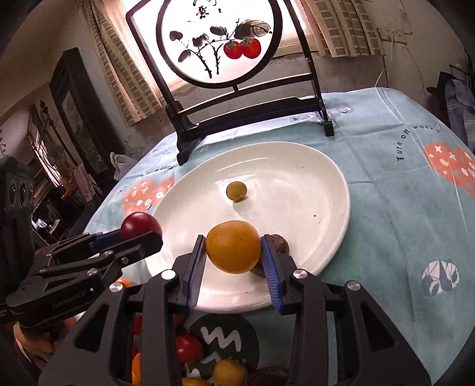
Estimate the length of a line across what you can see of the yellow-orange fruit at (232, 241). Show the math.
Actual span ≈ 3.5 cm
Opposite edges: (231, 220), (235, 274)
Span in pixels = √((235 − 231)² + (274 − 220)²) = 54 px
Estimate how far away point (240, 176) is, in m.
0.288
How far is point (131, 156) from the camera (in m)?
1.434
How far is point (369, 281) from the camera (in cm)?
11.4
